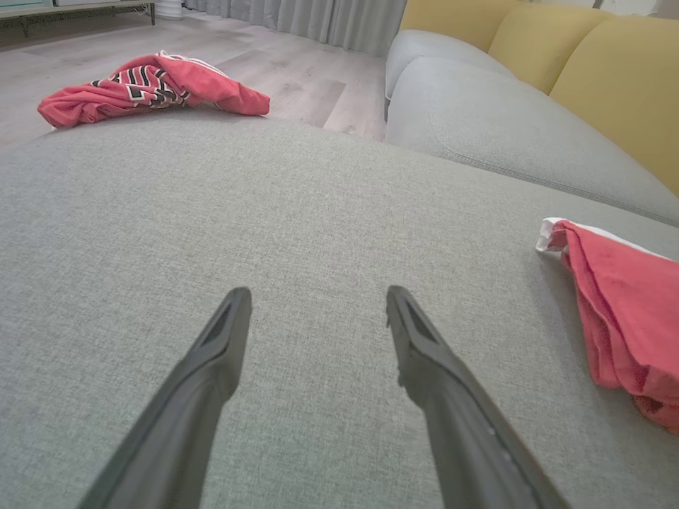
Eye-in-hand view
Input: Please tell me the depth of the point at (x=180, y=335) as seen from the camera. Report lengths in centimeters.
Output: Estimated at 17.6 centimeters.
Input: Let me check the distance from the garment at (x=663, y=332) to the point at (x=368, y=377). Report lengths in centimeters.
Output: About 16.4 centimeters, straight-line.
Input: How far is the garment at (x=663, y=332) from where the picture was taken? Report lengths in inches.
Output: Looks like 7.5 inches.
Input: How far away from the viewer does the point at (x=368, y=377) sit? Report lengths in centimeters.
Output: Estimated at 18.2 centimeters.
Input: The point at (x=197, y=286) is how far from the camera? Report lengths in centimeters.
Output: About 19.9 centimeters from the camera.
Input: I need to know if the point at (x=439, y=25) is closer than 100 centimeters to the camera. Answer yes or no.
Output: no
